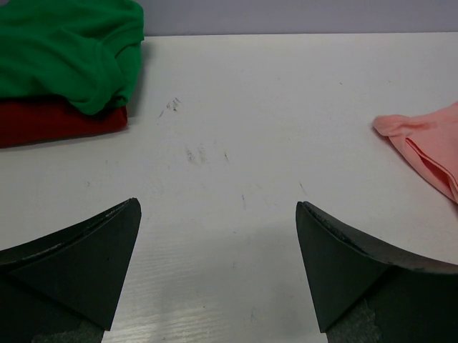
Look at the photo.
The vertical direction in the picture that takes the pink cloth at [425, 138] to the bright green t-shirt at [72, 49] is up.
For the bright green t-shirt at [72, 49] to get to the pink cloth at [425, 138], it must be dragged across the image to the right.
